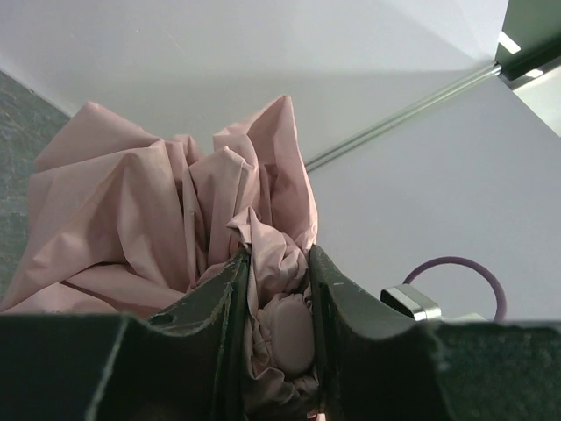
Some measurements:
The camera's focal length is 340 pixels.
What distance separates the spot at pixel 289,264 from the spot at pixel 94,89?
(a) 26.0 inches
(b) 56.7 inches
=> a
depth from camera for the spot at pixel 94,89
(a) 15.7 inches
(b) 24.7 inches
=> b
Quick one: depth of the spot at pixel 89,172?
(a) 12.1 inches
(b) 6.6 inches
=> b
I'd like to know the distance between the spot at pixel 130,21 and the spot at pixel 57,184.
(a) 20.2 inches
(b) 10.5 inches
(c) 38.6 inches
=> a
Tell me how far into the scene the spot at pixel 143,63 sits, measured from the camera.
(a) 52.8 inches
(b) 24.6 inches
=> b
